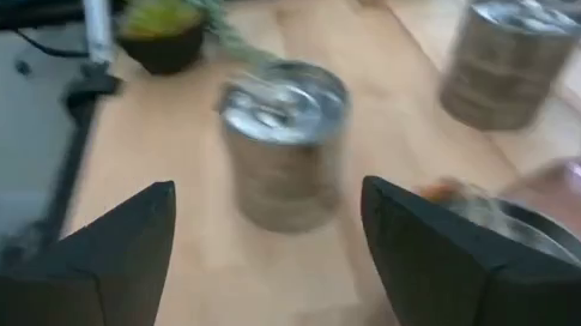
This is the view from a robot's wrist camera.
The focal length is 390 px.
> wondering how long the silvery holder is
roughly 11 centimeters
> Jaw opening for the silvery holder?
roughly 7 centimeters
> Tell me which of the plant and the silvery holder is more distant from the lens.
the plant
